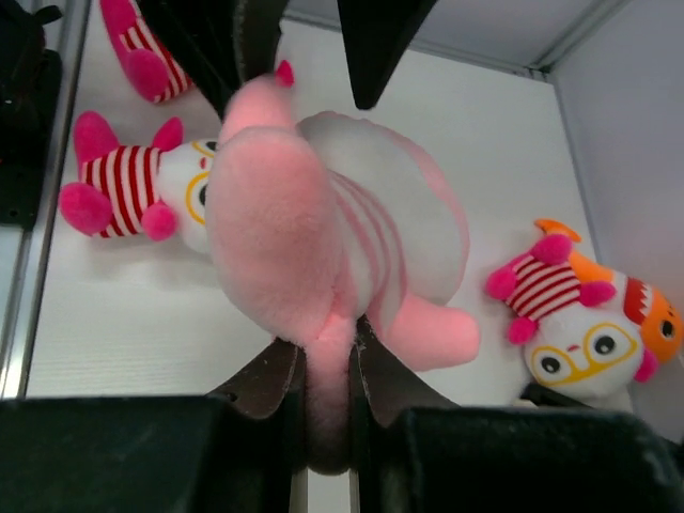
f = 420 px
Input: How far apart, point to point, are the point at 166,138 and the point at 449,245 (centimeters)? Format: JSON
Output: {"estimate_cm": 33.7}
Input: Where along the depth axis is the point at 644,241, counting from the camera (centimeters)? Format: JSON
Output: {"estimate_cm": 58.9}
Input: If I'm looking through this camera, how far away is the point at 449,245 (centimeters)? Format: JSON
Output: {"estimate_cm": 17.3}
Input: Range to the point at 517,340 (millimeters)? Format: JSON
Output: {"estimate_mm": 495}
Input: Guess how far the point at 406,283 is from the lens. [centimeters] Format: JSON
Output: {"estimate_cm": 16.1}
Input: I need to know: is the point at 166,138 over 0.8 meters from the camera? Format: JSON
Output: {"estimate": false}
